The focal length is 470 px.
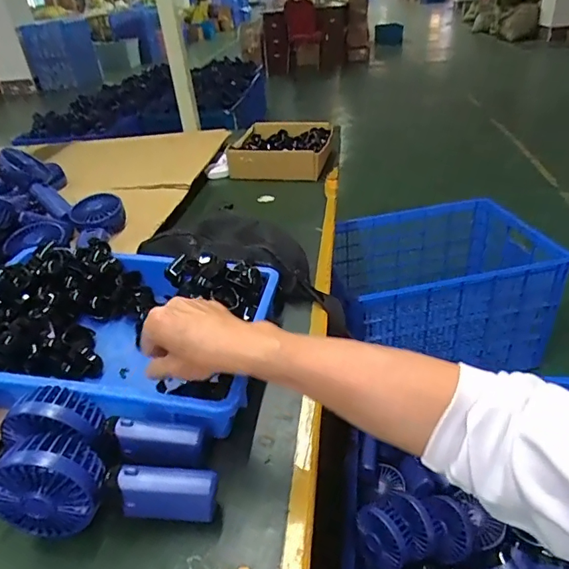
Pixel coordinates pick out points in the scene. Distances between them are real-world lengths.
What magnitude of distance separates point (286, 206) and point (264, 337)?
594 mm

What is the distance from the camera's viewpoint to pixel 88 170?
1226 mm

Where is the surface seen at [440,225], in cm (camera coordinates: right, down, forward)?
(51.8, -19.8, 155.9)

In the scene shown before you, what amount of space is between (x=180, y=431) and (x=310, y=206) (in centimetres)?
62.9

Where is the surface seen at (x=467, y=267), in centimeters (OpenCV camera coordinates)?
(65.8, -6.1, 168.5)

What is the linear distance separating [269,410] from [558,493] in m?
0.273

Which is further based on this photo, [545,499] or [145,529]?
[145,529]

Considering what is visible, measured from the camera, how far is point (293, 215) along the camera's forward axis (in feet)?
3.059

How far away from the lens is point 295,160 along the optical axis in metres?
0.977

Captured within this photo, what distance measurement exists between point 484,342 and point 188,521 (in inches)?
47.00

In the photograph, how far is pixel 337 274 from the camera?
5.263ft

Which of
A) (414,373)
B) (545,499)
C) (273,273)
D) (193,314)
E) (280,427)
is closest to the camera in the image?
(545,499)

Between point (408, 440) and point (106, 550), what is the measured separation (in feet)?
0.880

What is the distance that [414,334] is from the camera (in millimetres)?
1300

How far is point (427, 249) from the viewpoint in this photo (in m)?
1.621

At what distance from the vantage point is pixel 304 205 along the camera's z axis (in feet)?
3.203

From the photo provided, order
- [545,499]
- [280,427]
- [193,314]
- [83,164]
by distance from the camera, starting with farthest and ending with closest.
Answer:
[83,164] > [280,427] > [193,314] > [545,499]

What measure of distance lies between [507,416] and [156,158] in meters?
1.131

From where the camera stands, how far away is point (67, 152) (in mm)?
1211

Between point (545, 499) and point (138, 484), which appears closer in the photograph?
point (545, 499)

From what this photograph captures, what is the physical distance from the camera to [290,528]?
0.394 meters

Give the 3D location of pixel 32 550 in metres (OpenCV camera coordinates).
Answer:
(-0.214, 0.225, 0.397)

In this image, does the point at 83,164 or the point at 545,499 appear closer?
the point at 545,499
